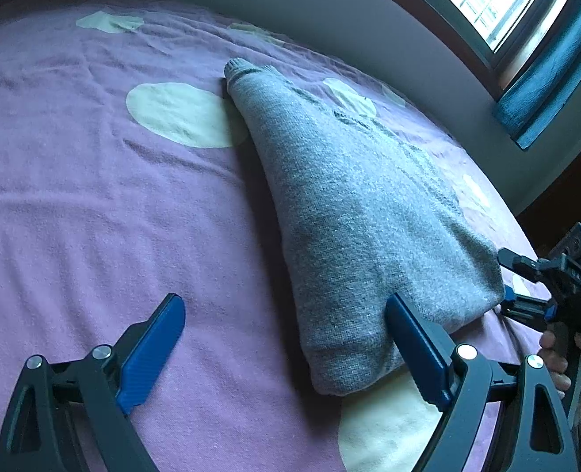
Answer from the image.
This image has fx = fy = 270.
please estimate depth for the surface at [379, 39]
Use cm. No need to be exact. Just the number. 54
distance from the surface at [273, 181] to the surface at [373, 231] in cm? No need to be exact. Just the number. 6
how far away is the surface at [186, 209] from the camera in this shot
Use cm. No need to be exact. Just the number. 14
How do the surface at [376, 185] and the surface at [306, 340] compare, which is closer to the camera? surface at [306, 340]
